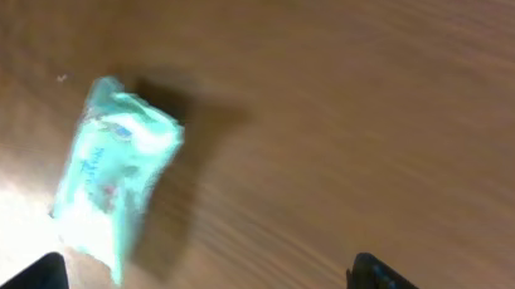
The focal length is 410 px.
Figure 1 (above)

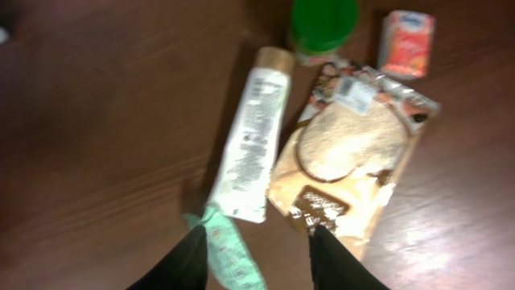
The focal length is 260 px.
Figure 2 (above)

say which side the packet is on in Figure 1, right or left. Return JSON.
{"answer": "left"}

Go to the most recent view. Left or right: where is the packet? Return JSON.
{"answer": "right"}

